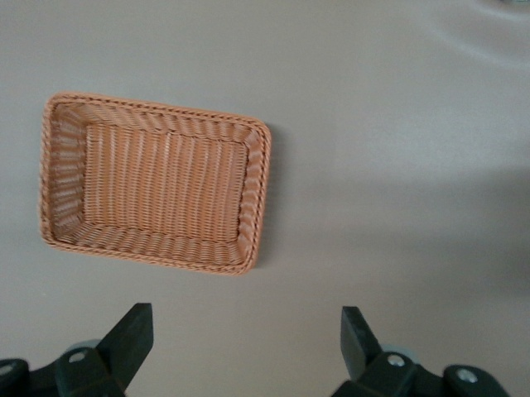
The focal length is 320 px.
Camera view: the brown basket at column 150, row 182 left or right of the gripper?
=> left
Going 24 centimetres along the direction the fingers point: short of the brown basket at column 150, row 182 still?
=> yes
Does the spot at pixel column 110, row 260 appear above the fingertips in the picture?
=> yes
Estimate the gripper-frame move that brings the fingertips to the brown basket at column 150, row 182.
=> left 19.1 centimetres; up 6.2 centimetres; forward 38.9 centimetres
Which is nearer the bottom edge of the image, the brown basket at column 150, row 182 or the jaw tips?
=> the jaw tips
